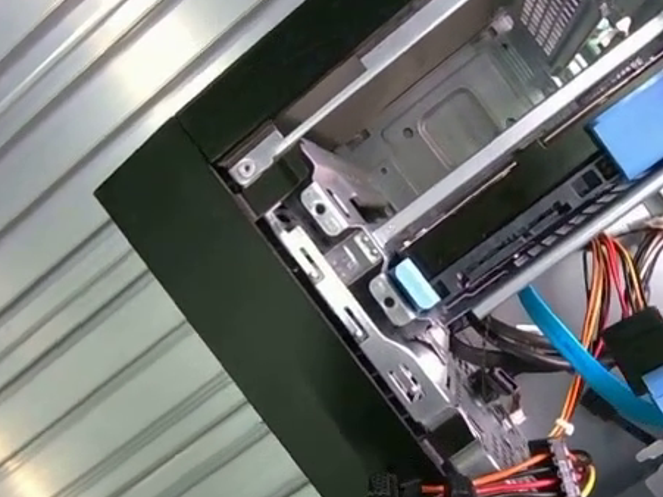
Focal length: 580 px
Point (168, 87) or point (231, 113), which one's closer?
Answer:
Point (231, 113)
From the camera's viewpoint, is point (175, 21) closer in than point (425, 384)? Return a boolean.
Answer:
False
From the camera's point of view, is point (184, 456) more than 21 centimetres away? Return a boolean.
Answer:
True
